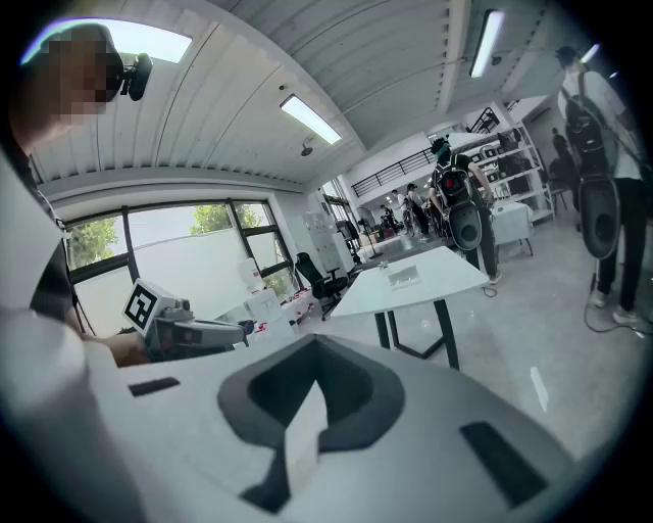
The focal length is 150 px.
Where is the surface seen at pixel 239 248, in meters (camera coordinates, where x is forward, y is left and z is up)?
(2.464, 1.368, 0.187)

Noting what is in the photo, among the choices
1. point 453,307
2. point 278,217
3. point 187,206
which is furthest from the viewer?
point 278,217

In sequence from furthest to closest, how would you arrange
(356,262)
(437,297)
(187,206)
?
1. (356,262)
2. (187,206)
3. (437,297)

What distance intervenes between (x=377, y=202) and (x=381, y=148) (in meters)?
2.339

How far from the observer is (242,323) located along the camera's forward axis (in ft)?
6.841

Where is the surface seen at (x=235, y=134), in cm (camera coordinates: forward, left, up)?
(149.4, 107.3, 160.9)

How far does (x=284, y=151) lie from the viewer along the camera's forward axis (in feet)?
7.553

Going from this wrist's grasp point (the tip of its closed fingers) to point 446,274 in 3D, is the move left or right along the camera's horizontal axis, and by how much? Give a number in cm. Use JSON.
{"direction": "right", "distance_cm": 59.5}

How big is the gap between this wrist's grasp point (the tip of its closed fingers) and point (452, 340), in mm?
909

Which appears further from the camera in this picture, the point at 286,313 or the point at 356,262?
the point at 356,262

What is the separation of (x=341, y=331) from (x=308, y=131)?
3.005 m

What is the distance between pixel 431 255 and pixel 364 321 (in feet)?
4.229

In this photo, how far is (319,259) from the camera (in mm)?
2940

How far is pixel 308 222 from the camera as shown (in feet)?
9.864

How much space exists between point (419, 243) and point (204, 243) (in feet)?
14.626

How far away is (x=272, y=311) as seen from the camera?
1.935 meters

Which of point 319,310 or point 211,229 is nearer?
point 211,229

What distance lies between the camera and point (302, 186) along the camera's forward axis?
153.55 inches

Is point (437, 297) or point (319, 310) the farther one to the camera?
point (319, 310)

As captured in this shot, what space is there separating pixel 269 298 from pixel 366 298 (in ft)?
5.007

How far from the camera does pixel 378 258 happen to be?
382.5 centimetres

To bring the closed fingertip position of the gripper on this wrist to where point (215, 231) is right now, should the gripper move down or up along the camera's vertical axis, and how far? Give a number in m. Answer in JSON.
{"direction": "up", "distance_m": 0.513}

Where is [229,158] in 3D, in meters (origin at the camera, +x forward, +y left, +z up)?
(1.870, 1.351, 1.518)

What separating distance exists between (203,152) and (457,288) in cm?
275.1

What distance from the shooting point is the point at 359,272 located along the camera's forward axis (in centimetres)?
353.1

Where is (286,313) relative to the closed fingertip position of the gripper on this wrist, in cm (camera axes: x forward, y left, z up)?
(223.3, 51.3, -79.9)

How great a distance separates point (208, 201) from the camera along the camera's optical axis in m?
2.143
